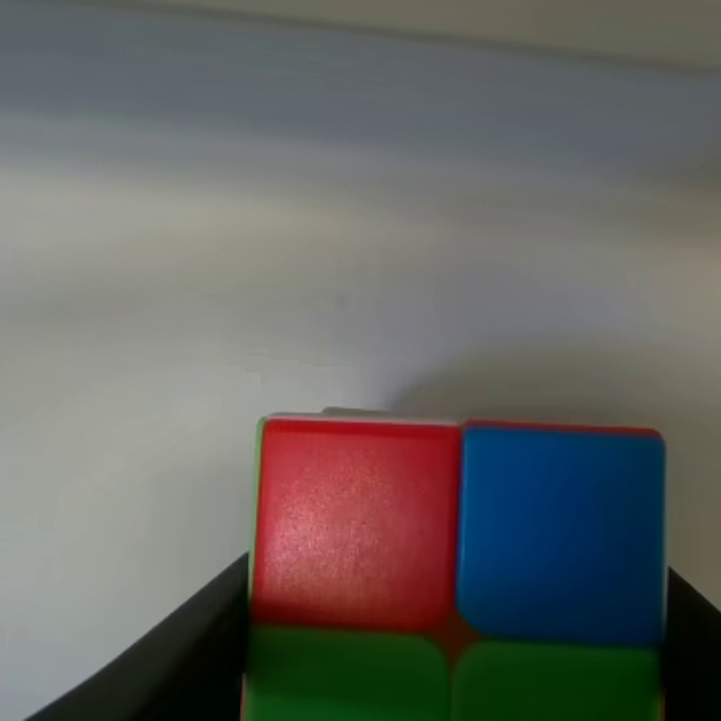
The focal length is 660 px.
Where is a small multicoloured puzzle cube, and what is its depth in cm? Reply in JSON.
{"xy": [459, 563], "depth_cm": 7.7}
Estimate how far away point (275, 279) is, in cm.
16.0
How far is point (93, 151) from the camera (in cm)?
17.2
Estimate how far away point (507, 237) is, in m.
0.167
